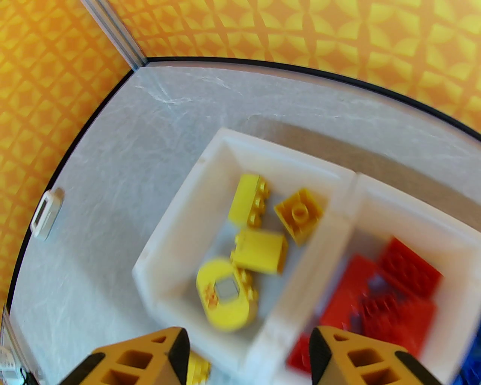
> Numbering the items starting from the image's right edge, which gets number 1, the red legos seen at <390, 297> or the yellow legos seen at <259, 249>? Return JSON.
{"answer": "the red legos"}
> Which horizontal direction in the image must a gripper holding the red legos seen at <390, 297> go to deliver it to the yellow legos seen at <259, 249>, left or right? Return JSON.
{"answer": "left"}
